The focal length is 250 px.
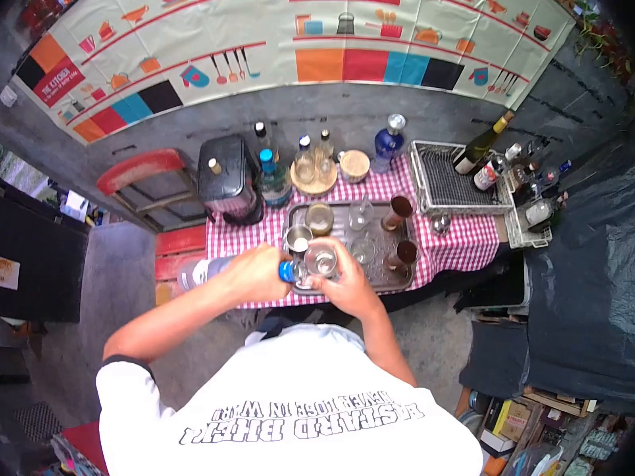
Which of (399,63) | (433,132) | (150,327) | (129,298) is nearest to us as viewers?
(150,327)

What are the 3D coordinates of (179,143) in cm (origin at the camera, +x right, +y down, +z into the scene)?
(-44.8, -31.3, 66.7)

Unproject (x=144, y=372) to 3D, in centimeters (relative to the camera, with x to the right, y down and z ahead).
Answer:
(-23.6, 18.7, 23.4)

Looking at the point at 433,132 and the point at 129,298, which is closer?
the point at 433,132

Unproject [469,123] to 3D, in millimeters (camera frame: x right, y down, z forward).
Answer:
(532, -394, 662)

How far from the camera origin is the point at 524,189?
2.279 ft

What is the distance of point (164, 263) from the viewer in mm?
1045

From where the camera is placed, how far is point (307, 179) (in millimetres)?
797

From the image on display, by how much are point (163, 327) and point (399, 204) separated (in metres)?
0.614

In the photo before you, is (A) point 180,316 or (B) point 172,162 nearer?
(A) point 180,316

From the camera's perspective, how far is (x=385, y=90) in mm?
549

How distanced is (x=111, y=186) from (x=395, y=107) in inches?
41.83

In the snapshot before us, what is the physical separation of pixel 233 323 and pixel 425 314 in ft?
3.913

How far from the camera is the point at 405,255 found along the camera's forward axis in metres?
0.623

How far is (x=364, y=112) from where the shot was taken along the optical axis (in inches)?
25.15

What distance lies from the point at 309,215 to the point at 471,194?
63.1 cm

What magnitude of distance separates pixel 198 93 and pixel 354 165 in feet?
1.749

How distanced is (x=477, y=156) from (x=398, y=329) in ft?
3.492

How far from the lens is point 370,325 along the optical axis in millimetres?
364

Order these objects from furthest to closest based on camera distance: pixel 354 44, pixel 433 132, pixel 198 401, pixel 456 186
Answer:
pixel 456 186 → pixel 433 132 → pixel 354 44 → pixel 198 401

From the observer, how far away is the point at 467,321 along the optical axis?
1.360 meters

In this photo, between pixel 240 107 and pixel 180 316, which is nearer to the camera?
pixel 180 316

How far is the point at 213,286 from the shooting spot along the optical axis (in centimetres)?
31.3
